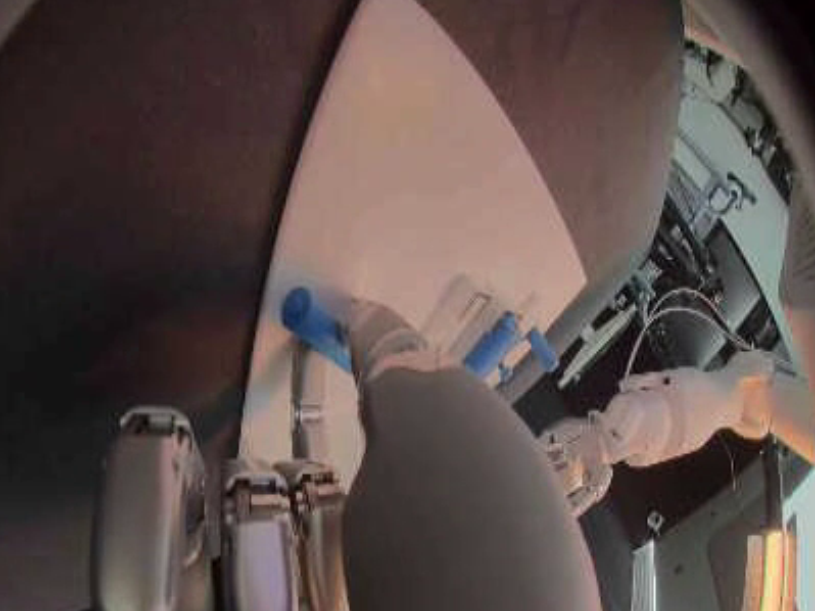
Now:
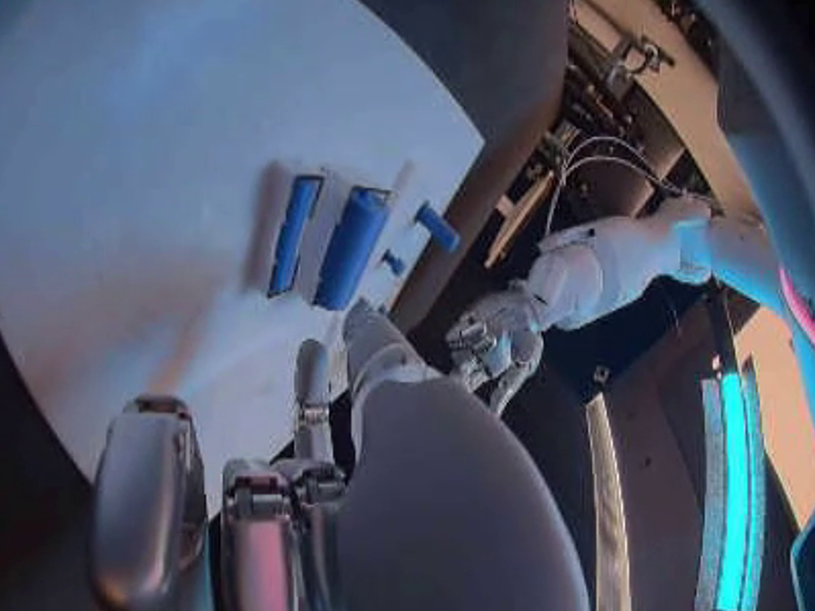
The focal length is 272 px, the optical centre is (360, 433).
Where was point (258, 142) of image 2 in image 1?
[457, 257]
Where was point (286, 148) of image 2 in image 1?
[469, 267]
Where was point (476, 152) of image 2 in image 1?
[578, 289]
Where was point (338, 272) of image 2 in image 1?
[475, 371]
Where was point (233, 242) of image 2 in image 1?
[415, 320]
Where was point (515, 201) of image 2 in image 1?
[597, 328]
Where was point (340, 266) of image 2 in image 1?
[478, 367]
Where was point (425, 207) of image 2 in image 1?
[534, 330]
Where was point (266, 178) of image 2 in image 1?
[451, 284]
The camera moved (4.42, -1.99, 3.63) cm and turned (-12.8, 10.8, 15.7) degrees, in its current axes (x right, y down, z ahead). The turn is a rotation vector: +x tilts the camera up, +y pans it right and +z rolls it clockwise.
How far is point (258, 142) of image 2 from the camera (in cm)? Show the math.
Same point in image 1: (457, 257)
Lens distortion: too large to triangulate
Estimated depth ≈ 8.2 cm
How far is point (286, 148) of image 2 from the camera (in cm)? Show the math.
Same point in image 1: (469, 267)
Lens distortion: too large to triangulate
Estimated depth ≈ 9.4 cm
